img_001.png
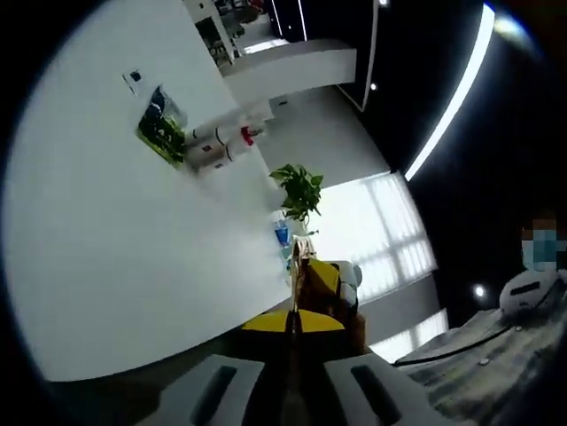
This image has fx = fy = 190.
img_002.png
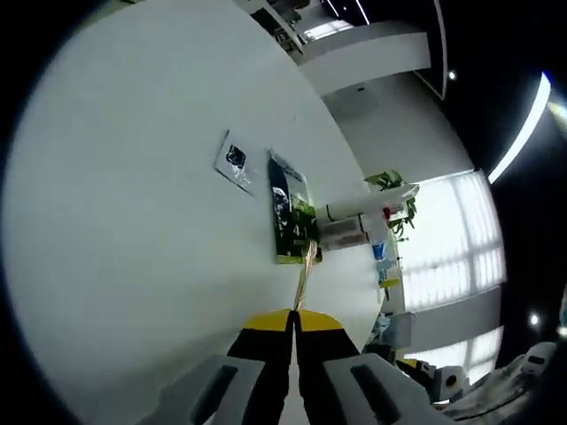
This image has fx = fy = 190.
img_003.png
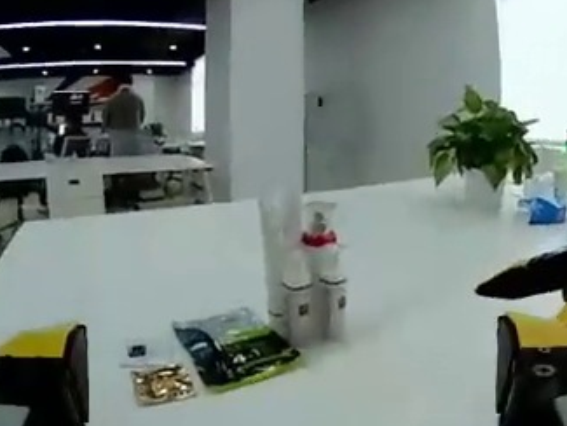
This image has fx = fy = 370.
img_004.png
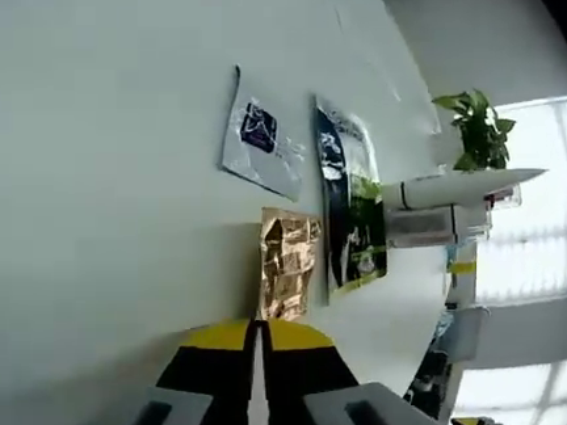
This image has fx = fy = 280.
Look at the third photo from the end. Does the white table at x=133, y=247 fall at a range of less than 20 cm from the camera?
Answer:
Yes.
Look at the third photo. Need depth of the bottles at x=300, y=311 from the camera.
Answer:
About 42.6 cm.
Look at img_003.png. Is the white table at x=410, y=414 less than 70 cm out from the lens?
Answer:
Yes.
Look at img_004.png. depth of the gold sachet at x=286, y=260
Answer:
About 13.5 cm.
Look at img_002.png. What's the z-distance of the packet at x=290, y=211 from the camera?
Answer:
About 25.4 cm.
